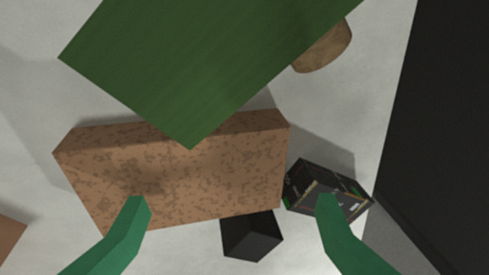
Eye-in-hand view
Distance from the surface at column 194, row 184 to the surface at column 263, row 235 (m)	0.078
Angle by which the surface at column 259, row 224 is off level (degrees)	90
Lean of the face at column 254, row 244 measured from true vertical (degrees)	90
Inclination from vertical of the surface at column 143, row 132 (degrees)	0
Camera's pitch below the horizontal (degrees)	54
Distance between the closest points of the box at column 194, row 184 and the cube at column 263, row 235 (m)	0.007
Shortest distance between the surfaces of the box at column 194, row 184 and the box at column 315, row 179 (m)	0.005
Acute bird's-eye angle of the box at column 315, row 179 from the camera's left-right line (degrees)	32
